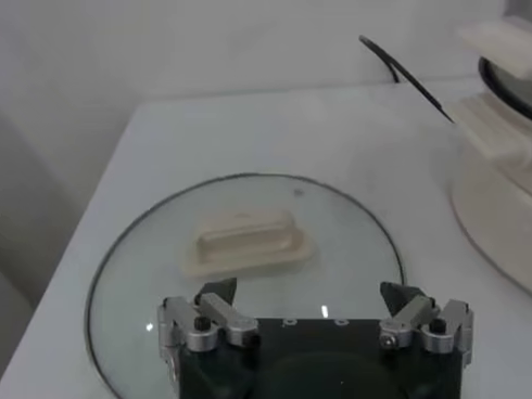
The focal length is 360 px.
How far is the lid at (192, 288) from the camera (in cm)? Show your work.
Physical size ≈ 28.0 cm
Edges: (85, 329), (374, 219)
Size in pixels = sqrt((374 - 85)^2 + (329 - 219)^2) = 309 px
Depth = focal length * physical size / size in pixels = 360 * 28.0 / 309 = 32.6 cm
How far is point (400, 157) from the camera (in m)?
0.453
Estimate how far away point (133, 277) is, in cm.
32.6
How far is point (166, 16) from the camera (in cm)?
51.8
